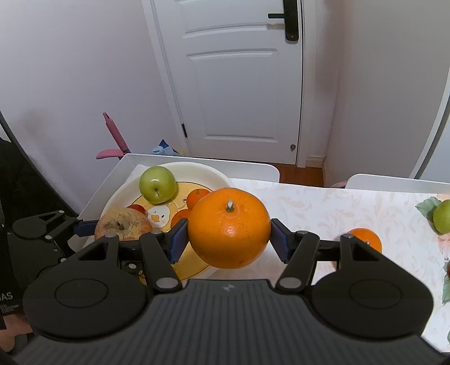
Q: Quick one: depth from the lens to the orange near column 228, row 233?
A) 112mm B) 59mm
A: A
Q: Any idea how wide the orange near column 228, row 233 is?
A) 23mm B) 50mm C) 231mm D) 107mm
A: B
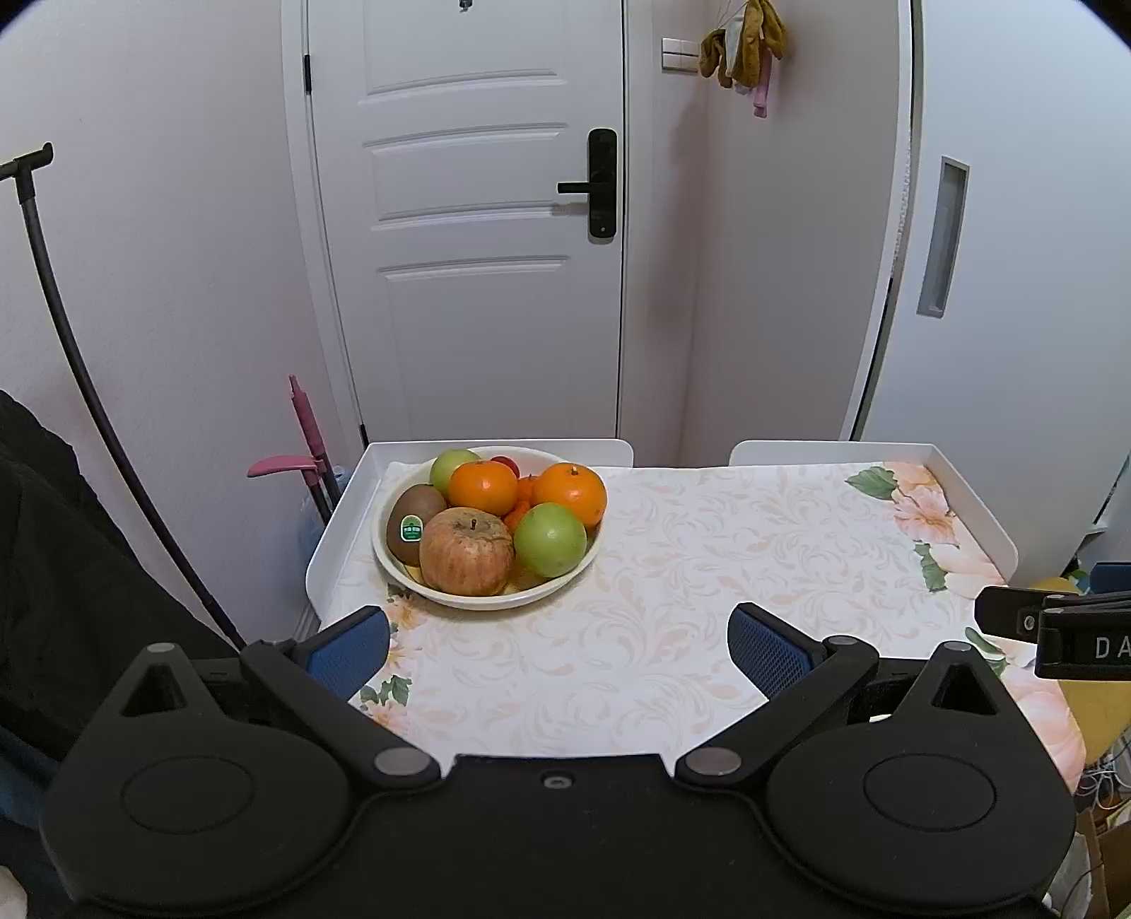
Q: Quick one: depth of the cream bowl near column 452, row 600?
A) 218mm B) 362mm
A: B
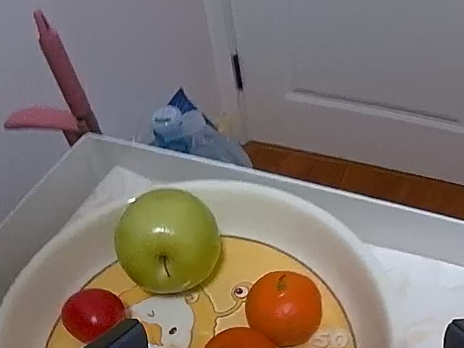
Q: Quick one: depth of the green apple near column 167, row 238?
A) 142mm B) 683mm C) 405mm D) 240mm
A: D
